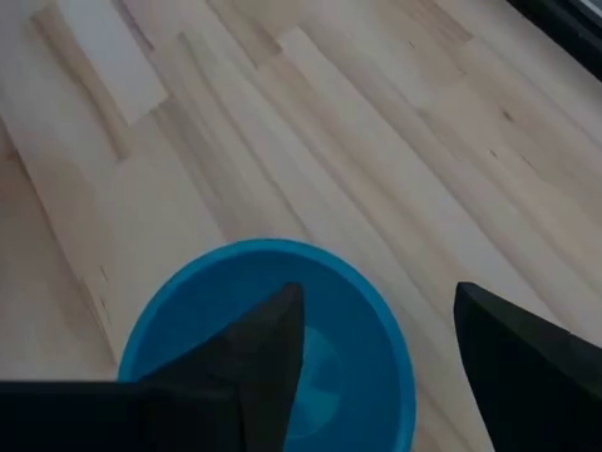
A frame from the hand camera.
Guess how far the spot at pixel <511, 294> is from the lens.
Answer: Its depth is about 24.2 cm.
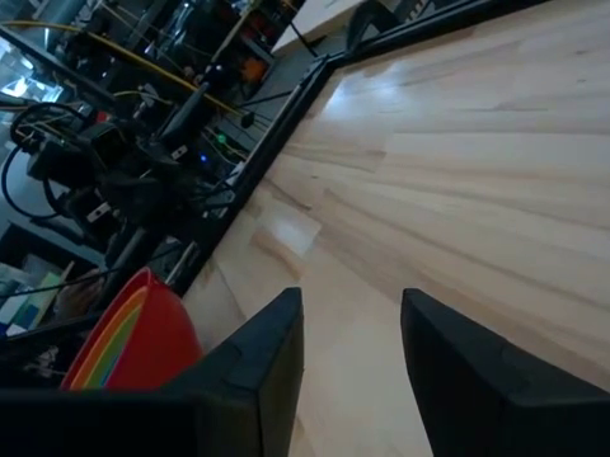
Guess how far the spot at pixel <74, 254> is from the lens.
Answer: Its depth is about 370.7 cm.
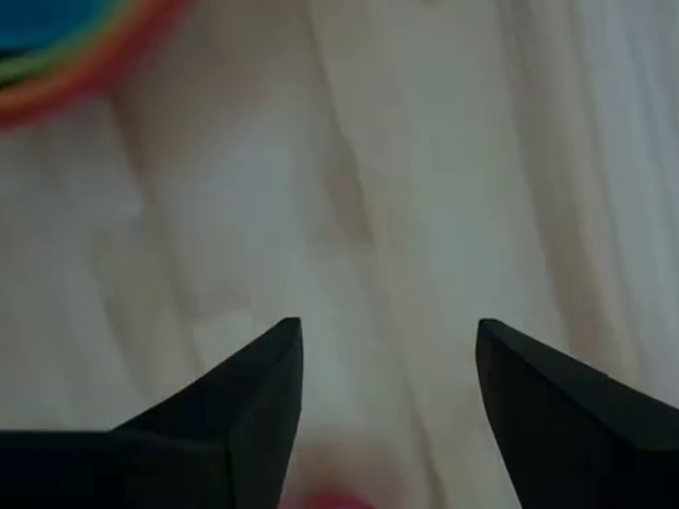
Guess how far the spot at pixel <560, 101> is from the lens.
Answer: Its depth is about 30.4 cm.
